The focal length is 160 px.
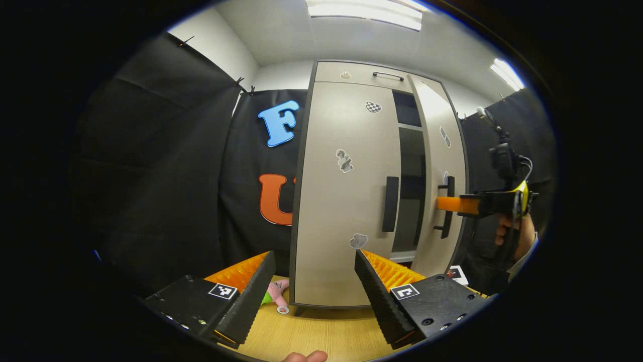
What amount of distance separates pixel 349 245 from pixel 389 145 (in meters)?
0.30

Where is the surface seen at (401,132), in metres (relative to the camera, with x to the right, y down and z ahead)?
(0.251, -0.178, 0.430)

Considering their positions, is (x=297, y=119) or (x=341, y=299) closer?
(x=341, y=299)

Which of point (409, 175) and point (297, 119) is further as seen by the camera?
point (297, 119)

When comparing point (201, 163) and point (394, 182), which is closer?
point (394, 182)

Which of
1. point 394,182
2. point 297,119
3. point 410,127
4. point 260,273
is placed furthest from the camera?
point 297,119

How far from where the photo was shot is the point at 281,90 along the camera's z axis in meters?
0.91

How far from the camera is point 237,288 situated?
0.233 feet

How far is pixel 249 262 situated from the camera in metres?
0.11

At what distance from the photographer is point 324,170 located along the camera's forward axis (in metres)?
0.37

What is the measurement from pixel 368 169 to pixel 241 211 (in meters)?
0.75

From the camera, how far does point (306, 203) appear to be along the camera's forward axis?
1.213 feet

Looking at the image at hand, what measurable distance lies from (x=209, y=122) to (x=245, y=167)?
35.9 cm

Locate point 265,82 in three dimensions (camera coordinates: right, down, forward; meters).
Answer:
(-0.576, -1.216, 1.308)

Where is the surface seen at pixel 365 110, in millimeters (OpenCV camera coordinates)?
(120, -221, 379)

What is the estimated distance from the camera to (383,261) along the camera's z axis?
11.2 centimetres

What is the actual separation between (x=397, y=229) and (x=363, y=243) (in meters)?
0.38

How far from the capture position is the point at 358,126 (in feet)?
1.23

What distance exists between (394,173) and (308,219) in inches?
9.53

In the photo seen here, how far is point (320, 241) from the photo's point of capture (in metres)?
0.36

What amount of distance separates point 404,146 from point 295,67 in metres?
1.60

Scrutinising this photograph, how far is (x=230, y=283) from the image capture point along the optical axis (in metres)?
0.07

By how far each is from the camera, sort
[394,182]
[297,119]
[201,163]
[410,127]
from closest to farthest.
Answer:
[394,182] → [410,127] → [201,163] → [297,119]
